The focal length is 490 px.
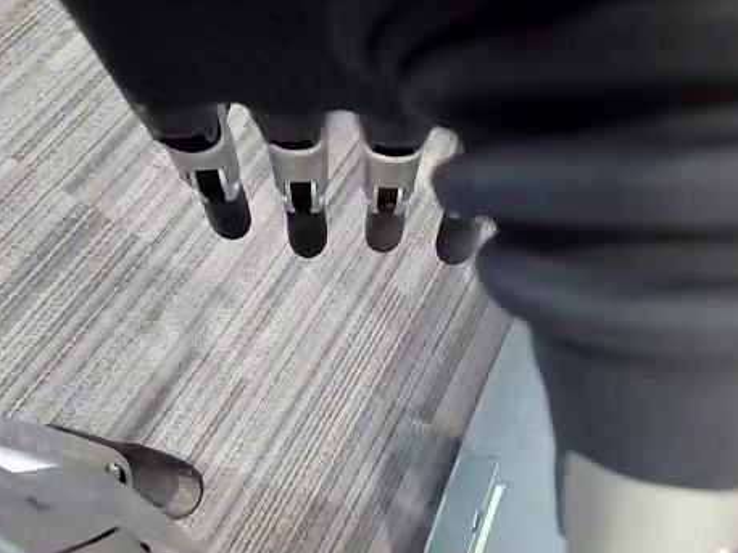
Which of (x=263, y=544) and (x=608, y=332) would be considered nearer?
(x=608, y=332)

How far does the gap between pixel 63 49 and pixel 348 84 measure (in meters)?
0.74

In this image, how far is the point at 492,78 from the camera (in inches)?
1.77

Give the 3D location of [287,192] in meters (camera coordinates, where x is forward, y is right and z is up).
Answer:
(0.166, -0.027, 0.028)

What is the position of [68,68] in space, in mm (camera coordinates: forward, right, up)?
(634, -379, 260)

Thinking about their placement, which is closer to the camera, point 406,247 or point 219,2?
point 219,2

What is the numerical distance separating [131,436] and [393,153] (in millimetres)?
502

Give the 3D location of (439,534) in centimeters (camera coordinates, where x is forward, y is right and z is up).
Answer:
(51.7, 7.9, -28.8)

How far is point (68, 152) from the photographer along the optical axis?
23.51 inches

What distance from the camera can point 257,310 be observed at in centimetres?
59.7

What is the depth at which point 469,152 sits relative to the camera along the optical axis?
0.175ft

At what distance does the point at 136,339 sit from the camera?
1.790ft

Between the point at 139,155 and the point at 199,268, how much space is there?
164 mm

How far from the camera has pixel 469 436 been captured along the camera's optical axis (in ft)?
1.91

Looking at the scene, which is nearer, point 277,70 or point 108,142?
point 277,70

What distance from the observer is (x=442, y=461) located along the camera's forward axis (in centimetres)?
59.7

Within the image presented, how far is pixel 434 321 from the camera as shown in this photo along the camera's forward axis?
2.167ft

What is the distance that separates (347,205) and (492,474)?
0.39 metres

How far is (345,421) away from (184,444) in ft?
0.61

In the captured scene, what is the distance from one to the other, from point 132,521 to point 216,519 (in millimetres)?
386

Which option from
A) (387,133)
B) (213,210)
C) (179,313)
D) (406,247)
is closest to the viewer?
(387,133)

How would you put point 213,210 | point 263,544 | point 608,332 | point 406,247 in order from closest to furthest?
1. point 608,332
2. point 213,210
3. point 263,544
4. point 406,247

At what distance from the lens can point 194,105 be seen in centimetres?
8.3
